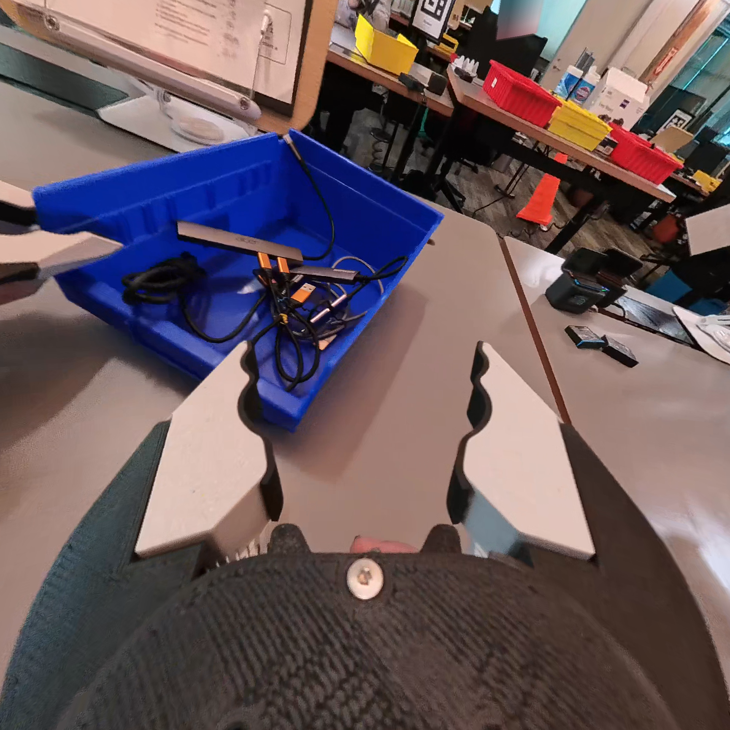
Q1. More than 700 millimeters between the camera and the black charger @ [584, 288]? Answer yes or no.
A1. No

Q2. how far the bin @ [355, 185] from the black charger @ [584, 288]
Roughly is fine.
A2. Around 418 millimeters

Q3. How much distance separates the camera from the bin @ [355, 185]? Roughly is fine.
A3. Around 374 millimeters

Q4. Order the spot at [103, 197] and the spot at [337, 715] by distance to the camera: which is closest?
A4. The spot at [337, 715]

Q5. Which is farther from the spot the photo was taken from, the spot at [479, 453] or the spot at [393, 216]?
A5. The spot at [393, 216]

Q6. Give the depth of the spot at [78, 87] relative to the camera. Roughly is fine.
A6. Around 459 millimeters

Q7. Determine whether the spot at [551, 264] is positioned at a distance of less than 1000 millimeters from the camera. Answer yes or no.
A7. Yes

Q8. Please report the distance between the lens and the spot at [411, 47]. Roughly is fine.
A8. Around 1302 millimeters

